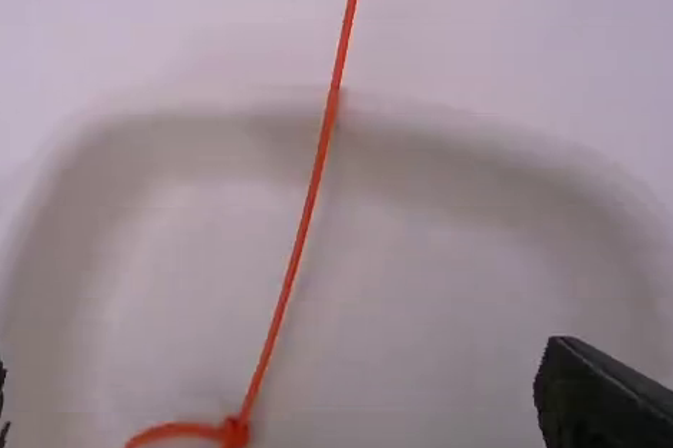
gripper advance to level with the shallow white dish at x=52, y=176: 8.9cm
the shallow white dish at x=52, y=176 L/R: Left
